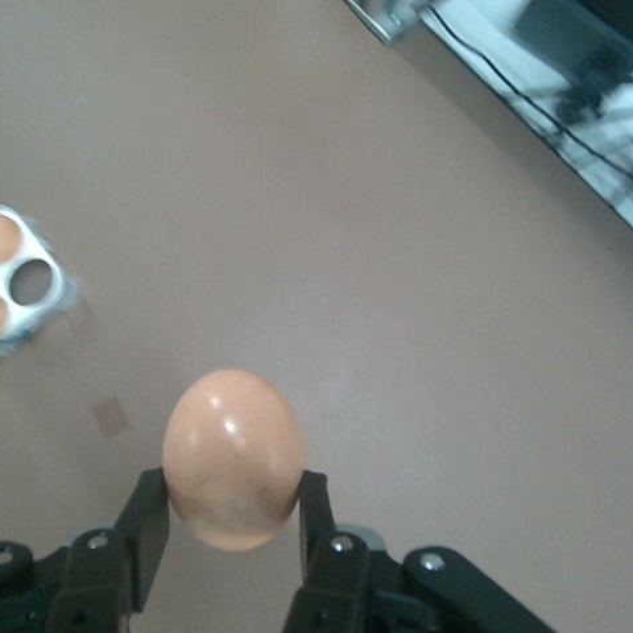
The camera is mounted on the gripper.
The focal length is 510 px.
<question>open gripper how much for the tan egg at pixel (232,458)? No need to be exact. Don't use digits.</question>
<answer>four centimetres</answer>
